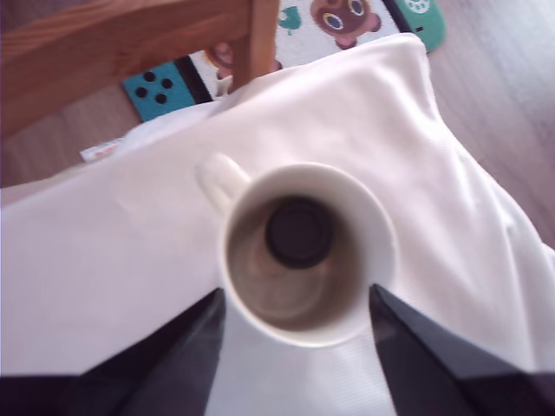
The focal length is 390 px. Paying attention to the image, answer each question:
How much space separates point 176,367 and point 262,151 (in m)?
0.186

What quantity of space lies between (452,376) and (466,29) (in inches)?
49.77

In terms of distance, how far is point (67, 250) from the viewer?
22.4 cm

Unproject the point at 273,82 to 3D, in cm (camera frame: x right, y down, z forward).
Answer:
(-0.5, -9.2, 29.2)

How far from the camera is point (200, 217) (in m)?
0.246

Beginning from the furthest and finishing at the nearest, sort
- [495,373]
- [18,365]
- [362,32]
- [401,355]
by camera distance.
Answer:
[362,32] > [18,365] > [401,355] > [495,373]

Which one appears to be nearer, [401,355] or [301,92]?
[401,355]

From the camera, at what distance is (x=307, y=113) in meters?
0.274

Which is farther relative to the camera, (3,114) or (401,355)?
(3,114)

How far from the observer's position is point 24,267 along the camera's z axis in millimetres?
217

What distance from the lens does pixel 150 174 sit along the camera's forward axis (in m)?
0.243

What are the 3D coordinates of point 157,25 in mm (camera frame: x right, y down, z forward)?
(-83, -123, 268)

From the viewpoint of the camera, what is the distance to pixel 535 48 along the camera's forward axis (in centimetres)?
116.7

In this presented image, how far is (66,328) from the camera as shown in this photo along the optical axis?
0.707ft

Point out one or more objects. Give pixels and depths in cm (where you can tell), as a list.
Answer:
- cup [381, 256]
- grey coffee capsule [299, 231]
- white tablecloth [112, 261]: 22.8 cm
- colourful play mat [347, 17]: 99.4 cm

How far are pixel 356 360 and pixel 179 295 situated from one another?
11.8cm

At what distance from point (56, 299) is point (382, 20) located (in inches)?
41.05

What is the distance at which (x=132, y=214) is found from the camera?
0.775ft
